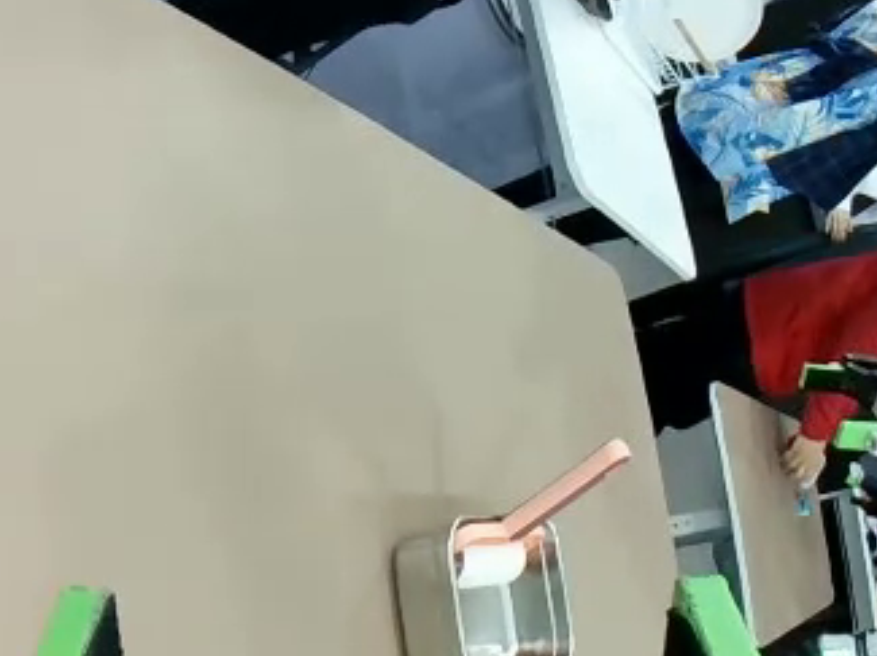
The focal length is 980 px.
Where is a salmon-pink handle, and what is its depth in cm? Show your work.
Pixel: (573, 484)
Edges: (503, 534), (626, 446)
Size in pixels = √((626 - 503)² + (534 - 446)²) = 151 px
Actual size ≈ 11.0 cm
Distance from the camera = focal length · actual size / size in pixels = 980 · 11.0 / 151 = 71.4 cm
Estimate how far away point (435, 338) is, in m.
0.82
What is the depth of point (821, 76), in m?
2.03
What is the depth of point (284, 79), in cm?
73.3
